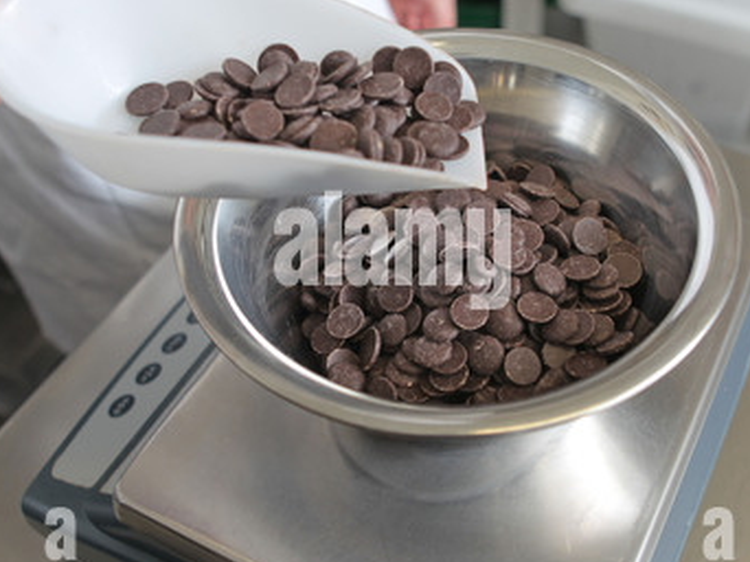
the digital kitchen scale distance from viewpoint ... 22.0 in.
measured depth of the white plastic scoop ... 23.2 in.
